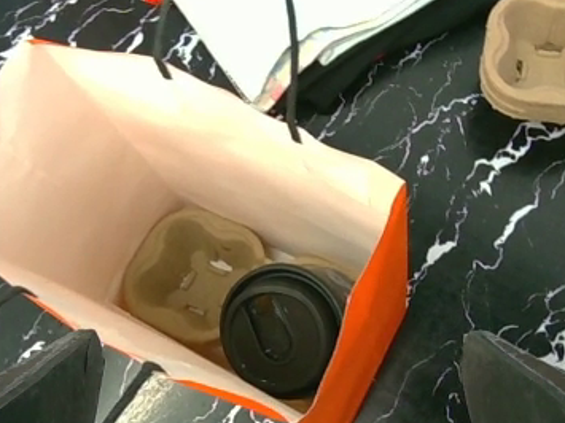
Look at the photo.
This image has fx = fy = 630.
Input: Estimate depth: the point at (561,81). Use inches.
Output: 20.7 in
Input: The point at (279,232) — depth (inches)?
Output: 18.6 in
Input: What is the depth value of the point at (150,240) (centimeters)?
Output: 51.8 cm
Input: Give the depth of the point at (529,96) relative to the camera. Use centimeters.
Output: 48.3 cm
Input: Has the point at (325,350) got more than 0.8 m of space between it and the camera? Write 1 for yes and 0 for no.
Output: 0
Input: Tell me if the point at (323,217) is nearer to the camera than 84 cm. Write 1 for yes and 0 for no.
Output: 1
